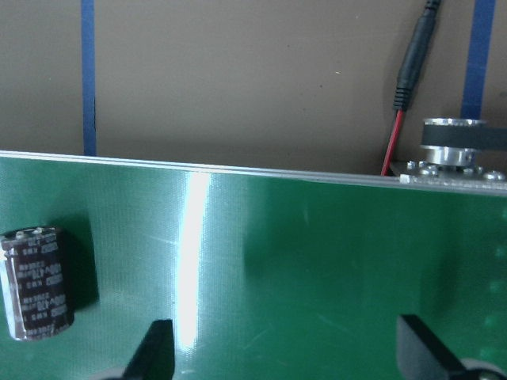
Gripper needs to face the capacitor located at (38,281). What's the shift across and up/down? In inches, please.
left 4.8 inches / up 0.4 inches
